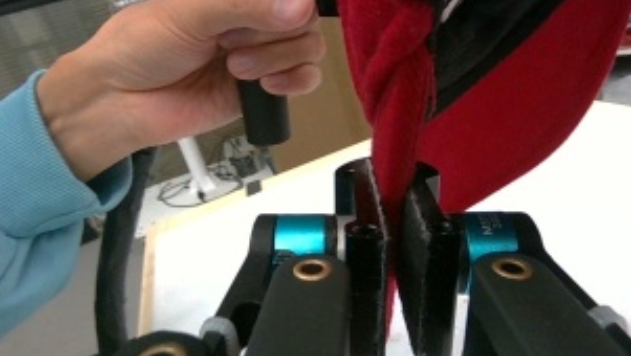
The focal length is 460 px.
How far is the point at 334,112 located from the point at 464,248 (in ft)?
6.314

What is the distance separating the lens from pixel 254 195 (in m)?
0.616

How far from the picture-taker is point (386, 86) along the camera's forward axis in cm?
8.8

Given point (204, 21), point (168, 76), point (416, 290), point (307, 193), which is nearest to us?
point (416, 290)

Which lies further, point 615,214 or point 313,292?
point 615,214

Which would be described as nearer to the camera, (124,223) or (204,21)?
(204,21)

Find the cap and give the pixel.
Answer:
[520,107]

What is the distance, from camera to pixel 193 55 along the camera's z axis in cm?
19.8

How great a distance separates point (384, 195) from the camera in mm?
98

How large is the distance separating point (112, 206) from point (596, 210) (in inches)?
13.23

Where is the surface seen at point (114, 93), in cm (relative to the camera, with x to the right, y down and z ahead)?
(-9.1, -3.9, 21.0)

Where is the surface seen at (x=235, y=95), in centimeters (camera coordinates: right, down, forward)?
(-4.0, -4.2, 23.1)

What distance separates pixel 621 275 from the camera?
27.4 cm

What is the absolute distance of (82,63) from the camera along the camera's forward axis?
0.204m

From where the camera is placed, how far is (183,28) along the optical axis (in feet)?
0.614

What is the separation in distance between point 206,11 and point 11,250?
16.0 centimetres

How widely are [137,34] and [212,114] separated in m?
0.052

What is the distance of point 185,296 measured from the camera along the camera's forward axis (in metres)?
0.436
